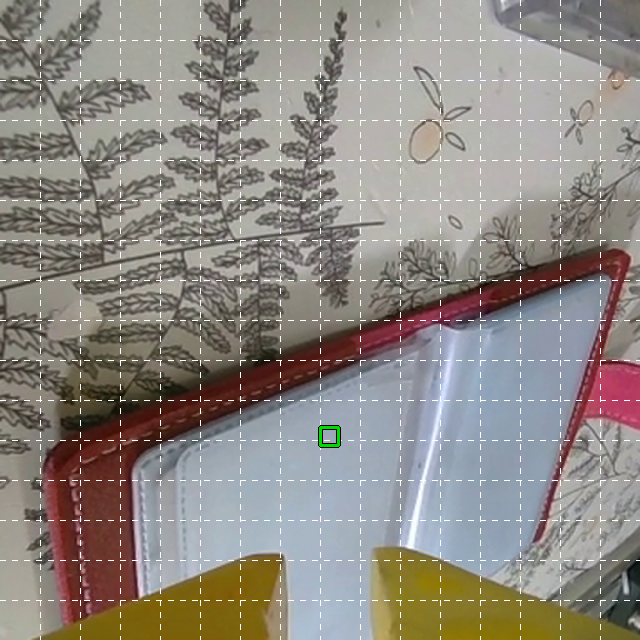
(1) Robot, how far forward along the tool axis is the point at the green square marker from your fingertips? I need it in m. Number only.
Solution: 0.038
